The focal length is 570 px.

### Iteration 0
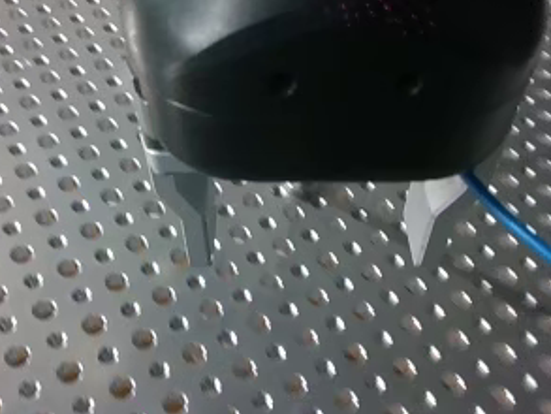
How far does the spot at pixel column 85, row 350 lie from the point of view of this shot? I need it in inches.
Its depth is about 8.3 in.
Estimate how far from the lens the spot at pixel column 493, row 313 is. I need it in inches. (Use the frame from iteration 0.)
Estimated at 9.7 in.

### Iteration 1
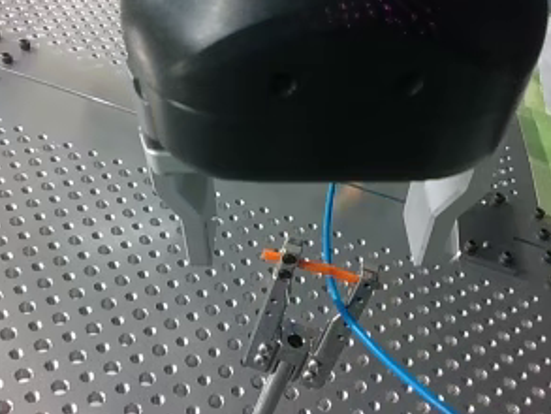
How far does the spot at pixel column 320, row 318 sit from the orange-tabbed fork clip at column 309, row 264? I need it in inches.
I get 8.0 in.
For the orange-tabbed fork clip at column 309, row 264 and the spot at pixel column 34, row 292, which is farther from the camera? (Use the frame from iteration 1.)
Farther: the spot at pixel column 34, row 292
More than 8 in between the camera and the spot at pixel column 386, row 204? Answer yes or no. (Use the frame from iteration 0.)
Yes.

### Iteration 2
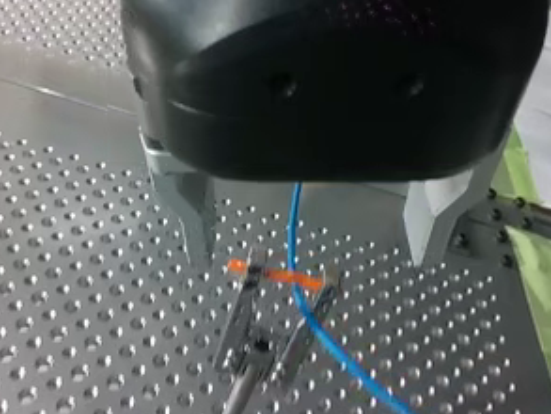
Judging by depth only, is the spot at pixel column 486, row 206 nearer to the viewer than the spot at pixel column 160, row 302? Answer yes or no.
No.
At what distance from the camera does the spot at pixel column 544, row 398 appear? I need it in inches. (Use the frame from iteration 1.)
Around 14.6 in.

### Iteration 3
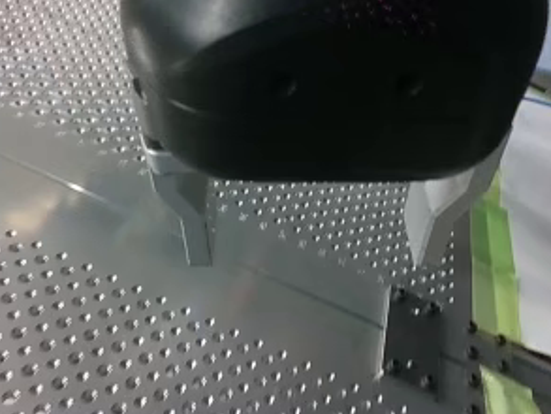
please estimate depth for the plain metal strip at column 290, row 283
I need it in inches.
I'd estimate 19.0 in.
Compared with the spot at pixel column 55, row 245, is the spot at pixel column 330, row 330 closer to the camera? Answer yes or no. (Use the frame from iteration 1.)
Yes.
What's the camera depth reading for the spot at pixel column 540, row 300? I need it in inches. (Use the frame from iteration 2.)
I'd say 18.1 in.

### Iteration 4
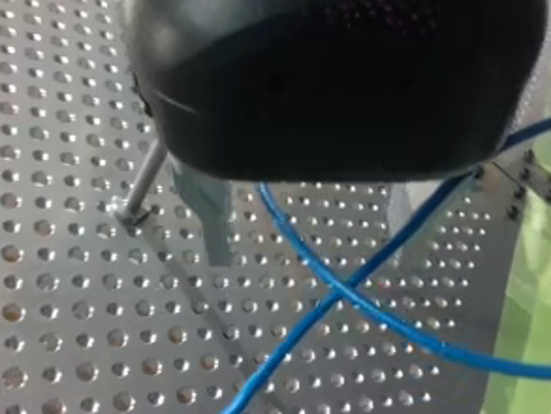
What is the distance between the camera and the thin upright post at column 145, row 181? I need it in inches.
It's roughly 10.9 in from the lens.
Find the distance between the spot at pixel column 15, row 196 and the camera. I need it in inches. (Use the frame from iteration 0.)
Depth: 9.8 in.
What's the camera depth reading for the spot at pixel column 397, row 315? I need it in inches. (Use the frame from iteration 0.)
Roughly 9.4 in.
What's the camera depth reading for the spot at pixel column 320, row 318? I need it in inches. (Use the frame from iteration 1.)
The depth is 14.7 in.
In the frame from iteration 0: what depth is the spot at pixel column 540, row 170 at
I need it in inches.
It's about 11.9 in away.
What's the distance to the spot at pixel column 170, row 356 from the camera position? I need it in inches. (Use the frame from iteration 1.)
12.9 in from the camera.
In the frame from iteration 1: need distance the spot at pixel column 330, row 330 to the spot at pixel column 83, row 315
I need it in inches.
The distance is about 7.6 in.
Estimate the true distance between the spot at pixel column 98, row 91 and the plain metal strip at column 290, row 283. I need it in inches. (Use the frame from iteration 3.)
The distance is about 11.1 in.
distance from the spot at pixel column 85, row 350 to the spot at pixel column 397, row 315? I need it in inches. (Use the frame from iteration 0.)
Approximately 5.0 in.
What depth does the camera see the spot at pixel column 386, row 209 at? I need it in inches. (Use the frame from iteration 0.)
It's about 10.8 in away.
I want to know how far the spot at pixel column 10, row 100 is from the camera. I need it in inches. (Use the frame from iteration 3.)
The spot at pixel column 10, row 100 sits about 20.7 in away.
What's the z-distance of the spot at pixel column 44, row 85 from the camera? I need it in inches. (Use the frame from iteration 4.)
Somewhere near 12.4 in.
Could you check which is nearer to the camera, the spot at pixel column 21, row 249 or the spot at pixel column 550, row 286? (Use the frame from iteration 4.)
The spot at pixel column 21, row 249 is the nearer one.
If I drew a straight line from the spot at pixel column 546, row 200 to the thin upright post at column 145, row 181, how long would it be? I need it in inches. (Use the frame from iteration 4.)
Estimated: 14.8 in.
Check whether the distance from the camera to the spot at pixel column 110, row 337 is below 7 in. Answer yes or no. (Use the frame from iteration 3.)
No.
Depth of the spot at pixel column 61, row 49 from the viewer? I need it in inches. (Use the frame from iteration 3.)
The camera is 24.1 in from the spot at pixel column 61, row 49.
